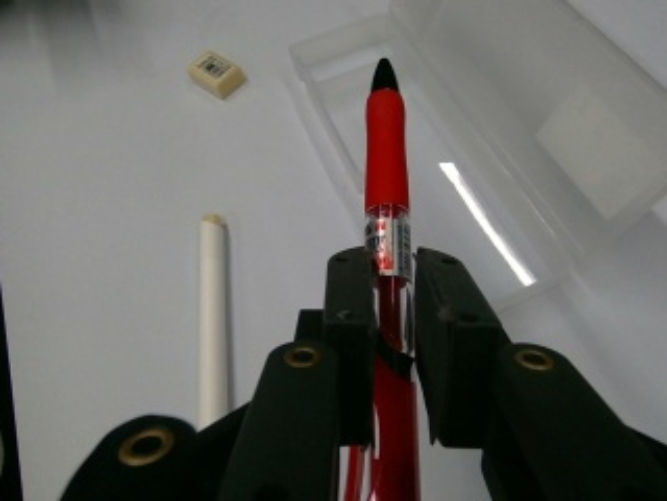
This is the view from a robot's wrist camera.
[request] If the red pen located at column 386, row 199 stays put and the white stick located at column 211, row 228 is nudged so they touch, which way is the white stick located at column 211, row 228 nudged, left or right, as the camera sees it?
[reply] Right
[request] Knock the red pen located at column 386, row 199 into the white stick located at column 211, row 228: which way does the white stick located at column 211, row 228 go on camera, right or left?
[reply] Left
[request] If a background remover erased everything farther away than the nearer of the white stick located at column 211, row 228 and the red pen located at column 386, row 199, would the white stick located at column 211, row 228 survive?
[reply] No
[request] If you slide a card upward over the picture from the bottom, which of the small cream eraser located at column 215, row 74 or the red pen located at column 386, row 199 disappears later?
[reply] The small cream eraser
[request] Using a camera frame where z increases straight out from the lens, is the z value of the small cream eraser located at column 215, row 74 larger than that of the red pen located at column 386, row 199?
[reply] Yes
